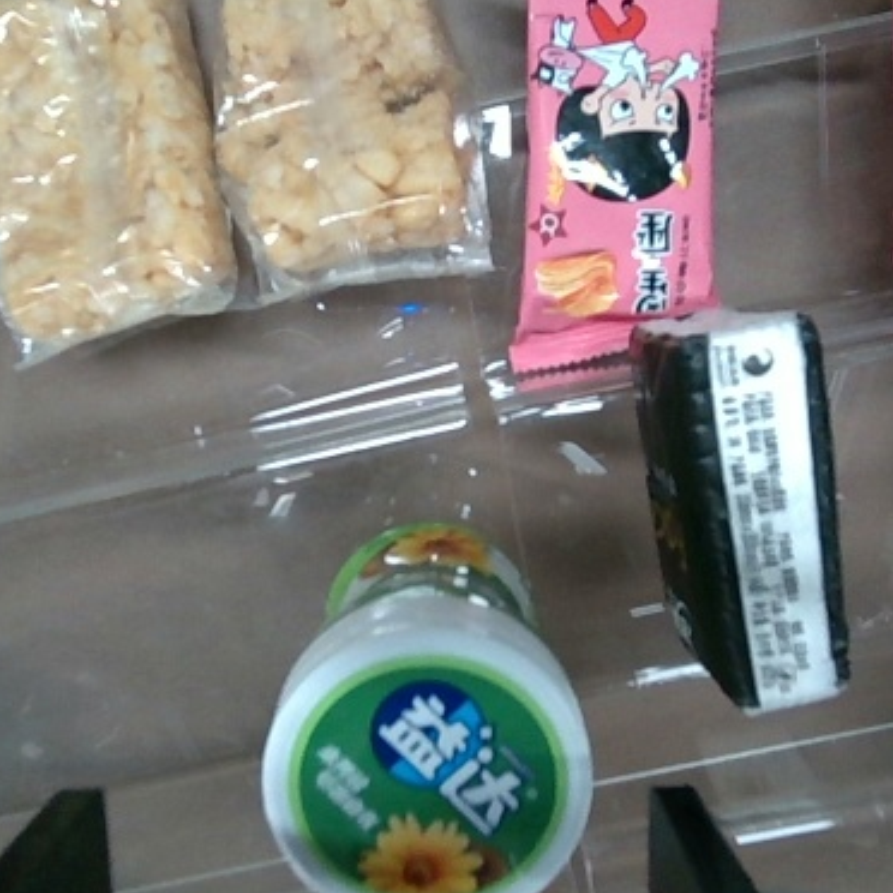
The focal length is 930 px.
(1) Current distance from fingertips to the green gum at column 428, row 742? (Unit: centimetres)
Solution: 1.5cm
